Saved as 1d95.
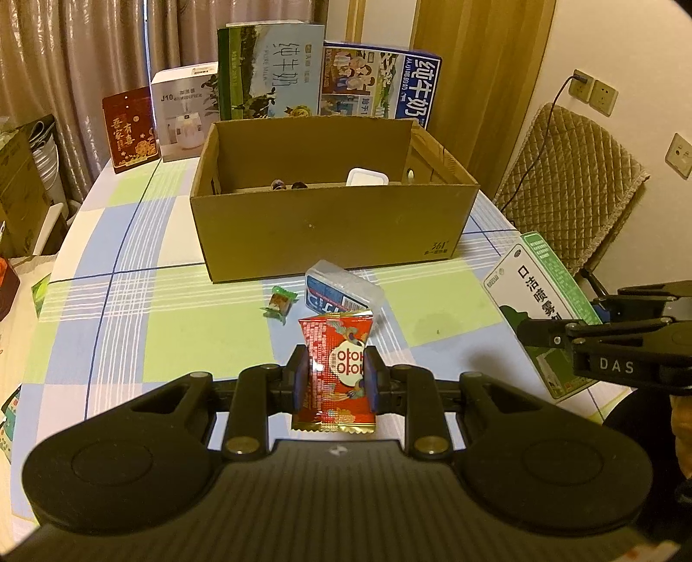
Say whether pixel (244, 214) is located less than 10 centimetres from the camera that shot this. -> No.
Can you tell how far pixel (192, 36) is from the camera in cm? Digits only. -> 103.6
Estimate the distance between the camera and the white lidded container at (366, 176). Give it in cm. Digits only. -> 49.8
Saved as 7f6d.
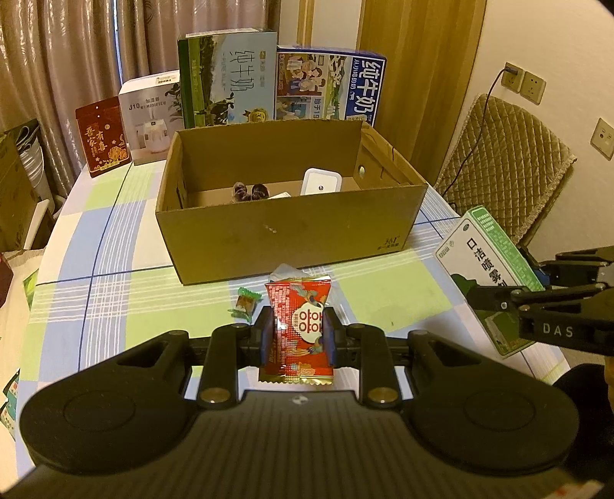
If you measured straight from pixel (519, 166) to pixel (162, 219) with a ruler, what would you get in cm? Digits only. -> 94.9
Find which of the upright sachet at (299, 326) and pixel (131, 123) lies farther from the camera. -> pixel (131, 123)
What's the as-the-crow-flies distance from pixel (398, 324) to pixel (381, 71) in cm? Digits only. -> 60.9
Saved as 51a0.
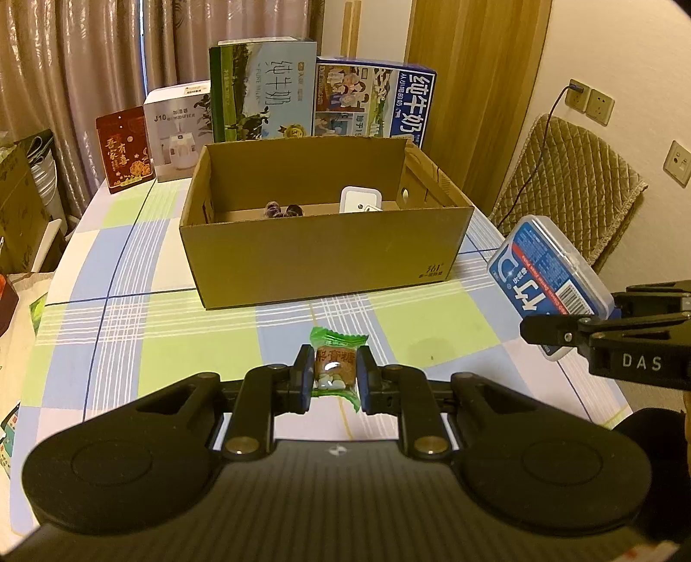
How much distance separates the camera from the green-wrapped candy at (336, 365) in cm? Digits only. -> 14.1
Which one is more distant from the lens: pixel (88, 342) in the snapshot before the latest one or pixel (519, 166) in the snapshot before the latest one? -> pixel (519, 166) in the snapshot before the latest one
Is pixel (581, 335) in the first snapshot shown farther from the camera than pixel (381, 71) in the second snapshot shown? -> No.
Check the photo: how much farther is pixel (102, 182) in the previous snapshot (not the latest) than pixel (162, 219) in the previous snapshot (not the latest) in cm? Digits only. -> 23.8
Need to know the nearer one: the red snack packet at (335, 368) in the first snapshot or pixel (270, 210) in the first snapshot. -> red snack packet at (335, 368) in the first snapshot
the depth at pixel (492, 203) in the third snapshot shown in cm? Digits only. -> 113.1
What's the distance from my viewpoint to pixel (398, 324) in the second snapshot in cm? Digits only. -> 35.2
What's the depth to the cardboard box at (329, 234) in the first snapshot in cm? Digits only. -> 37.1
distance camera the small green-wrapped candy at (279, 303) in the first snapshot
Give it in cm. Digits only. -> 36.6
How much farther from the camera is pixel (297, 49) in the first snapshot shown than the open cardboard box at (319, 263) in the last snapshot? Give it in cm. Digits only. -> 13.5
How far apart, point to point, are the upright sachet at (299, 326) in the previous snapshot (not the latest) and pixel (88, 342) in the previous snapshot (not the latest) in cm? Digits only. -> 32.1
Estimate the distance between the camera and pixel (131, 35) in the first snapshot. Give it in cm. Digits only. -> 90.2
